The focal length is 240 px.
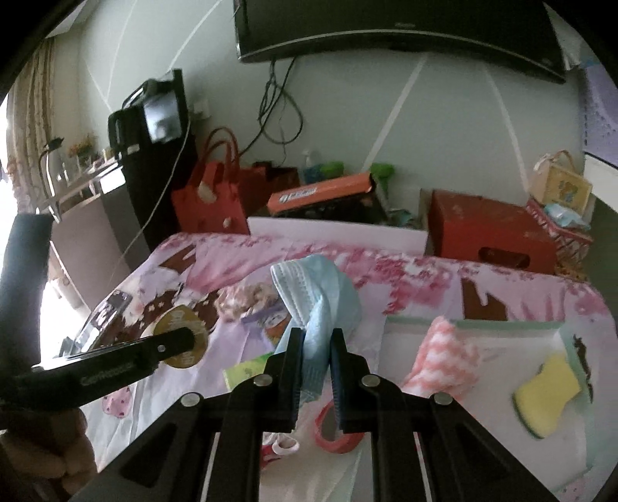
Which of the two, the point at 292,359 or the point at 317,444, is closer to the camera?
the point at 292,359

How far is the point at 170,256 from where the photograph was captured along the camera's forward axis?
1.589 feet

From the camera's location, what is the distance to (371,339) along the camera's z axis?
28.4 centimetres

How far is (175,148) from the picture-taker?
61.4 cm

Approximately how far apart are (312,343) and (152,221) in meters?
0.723

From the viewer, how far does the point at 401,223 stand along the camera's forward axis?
1.920 feet

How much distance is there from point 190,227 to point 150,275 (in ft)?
0.900

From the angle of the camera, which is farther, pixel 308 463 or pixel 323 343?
pixel 308 463

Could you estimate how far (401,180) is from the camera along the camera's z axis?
652 millimetres

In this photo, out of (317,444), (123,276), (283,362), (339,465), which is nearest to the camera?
(283,362)

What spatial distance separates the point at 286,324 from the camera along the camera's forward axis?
28.1 centimetres

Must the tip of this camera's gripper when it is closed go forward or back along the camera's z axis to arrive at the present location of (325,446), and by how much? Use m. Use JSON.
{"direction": "forward", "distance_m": 0.036}

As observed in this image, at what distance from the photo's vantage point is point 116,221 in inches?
26.26

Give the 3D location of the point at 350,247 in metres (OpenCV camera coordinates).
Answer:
(0.074, -0.049, 0.466)

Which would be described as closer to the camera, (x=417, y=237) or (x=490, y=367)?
(x=490, y=367)

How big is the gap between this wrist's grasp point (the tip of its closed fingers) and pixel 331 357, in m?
0.029

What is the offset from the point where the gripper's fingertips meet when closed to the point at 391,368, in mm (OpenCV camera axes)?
(87, 72, 114)

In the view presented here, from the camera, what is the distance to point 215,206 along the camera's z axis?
1.946 feet

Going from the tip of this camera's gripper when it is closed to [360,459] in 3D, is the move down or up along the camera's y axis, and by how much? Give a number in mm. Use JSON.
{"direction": "down", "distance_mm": 124}

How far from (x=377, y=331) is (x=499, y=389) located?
179 millimetres

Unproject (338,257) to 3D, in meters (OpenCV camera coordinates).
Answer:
(0.047, -0.028, 0.438)

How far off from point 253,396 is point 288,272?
0.073m

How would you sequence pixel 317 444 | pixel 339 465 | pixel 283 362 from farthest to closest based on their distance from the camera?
pixel 317 444 > pixel 339 465 > pixel 283 362

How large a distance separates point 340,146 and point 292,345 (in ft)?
2.309

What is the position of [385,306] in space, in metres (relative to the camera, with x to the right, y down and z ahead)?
(0.104, 0.048, 0.326)

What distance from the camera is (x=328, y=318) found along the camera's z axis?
0.118 m

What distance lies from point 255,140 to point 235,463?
34.61 inches
